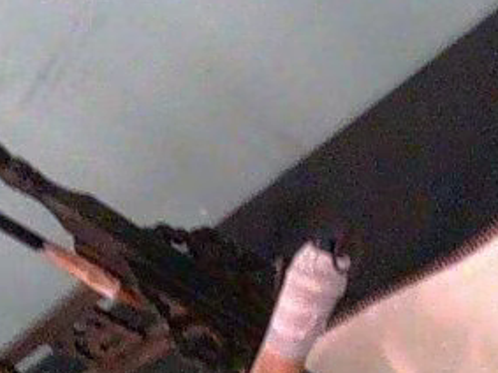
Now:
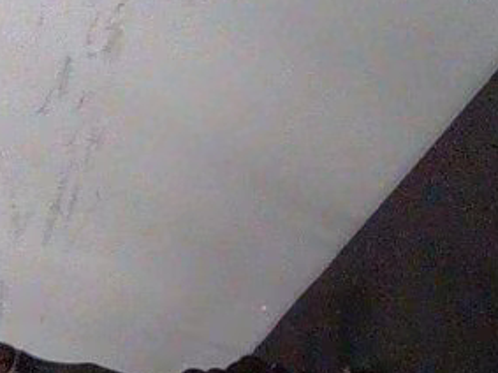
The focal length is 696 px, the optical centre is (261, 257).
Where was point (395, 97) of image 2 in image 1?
[365, 47]
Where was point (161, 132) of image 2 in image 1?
[159, 29]
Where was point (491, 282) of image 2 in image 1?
[414, 206]
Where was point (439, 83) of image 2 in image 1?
[403, 44]
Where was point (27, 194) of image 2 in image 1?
[20, 57]
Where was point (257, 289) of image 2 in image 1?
[205, 193]
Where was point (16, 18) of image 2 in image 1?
out of view
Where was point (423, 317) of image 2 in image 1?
[351, 229]
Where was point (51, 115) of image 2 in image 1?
out of view
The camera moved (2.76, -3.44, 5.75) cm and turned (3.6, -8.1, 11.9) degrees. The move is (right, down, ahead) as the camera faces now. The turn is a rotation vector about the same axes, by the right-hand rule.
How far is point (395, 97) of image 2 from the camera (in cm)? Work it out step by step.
In image 1: (365, 47)
Lens distortion: small
With the camera's turn undone = (365, 47) rotated by (-3.6, 8.1, -11.9) degrees = (423, 61)
Disparity in y = 61 - 97 = -36 px
Pixels from centre = 61 - 257 = -196 px
Depth = (focal length × move down - pixels from centre × move ahead) / disparity = (696 × (-3.44) - (-196) × 5.75) / (-36) = (-2394.24 - (-1127)) / (-36) = -1267.24 / (-36) = 35.2 cm
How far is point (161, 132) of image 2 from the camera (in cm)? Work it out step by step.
In image 1: (159, 29)
Lens distortion: small
With the camera's turn undone = (159, 29) rotated by (-3.6, 8.1, -11.9) degrees = (220, 94)
Disparity in x = 220 - 161 = 59 px
Pixels from centre = 220 - 261 = -41 px
Depth = (focal length × move right - pixels from centre × move ahead) / disparity = (696 × 2.76 - (-41) × 5.75) / 59 = (1920.96 - (-235.75)) / 59 = 2156.71 / 59 = 36.6 cm
